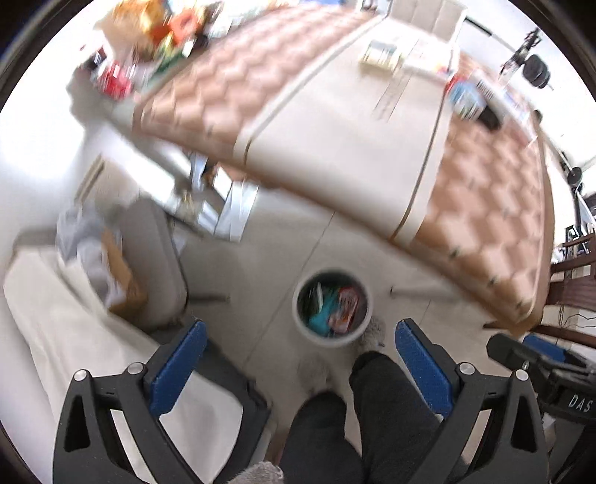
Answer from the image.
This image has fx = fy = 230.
Let me know the depth of the point at column 331, row 379.
Answer: around 30.6 inches
Let me know the depth of the white round trash bin at pixel column 327, row 340.
Answer: around 24.6 inches
Let me know the depth of the checkered table at pixel column 372, row 130.
Answer: around 10.2 inches
